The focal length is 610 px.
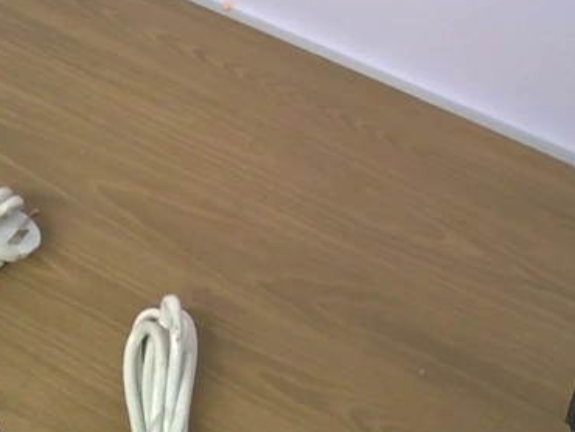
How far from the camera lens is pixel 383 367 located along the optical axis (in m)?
0.390

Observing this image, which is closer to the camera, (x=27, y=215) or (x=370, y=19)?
(x=27, y=215)

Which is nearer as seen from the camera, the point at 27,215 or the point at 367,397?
the point at 367,397

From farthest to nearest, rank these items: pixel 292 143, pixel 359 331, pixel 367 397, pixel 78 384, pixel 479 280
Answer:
pixel 292 143 > pixel 479 280 > pixel 359 331 > pixel 367 397 > pixel 78 384

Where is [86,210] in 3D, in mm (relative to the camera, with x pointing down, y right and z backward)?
(-4, -139, -418)

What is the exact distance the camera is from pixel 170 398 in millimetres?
324

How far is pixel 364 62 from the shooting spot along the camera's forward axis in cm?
58.1

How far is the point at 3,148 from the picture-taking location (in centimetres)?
43.5

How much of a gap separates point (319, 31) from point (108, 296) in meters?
0.327

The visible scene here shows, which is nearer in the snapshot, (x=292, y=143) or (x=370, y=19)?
(x=292, y=143)

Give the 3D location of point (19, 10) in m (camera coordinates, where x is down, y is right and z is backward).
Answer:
(-0.179, -0.234, -0.522)

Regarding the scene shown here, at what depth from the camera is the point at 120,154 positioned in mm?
451

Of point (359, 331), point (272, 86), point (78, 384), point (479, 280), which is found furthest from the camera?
point (272, 86)

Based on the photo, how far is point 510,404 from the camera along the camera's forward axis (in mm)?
390

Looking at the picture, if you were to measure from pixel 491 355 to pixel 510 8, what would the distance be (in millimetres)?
272

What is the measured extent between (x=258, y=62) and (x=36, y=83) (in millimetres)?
186

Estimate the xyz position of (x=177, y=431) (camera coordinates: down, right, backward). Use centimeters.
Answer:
(11.3, -5.7, -31.9)

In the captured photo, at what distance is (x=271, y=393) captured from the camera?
0.368m

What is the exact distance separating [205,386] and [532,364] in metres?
0.218

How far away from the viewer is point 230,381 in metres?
0.368

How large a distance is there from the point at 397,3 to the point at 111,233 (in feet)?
1.010

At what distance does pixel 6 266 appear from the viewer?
15.14 inches

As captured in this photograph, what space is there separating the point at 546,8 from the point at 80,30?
1.259 ft
